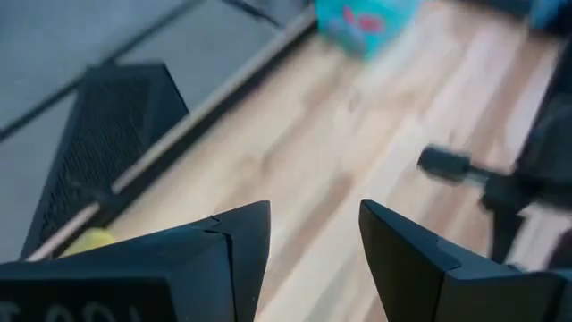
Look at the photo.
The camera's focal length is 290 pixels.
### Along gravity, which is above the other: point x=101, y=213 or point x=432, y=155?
Point x=432, y=155

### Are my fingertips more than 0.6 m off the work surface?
No

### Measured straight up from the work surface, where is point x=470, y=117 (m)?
Around 0.000 m

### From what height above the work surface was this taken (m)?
Around 0.376 m

